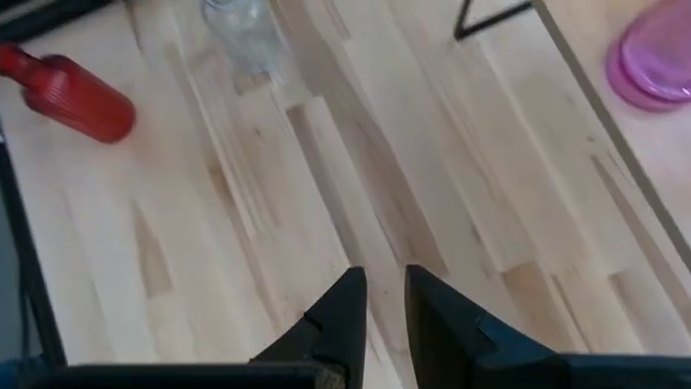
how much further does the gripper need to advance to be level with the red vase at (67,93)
27.3 cm.
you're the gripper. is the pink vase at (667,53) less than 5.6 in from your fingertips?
Nope.
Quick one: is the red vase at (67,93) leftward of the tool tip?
Yep.
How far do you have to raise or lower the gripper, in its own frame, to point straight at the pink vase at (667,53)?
6.6 cm up.
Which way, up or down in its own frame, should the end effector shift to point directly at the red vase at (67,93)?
Up.
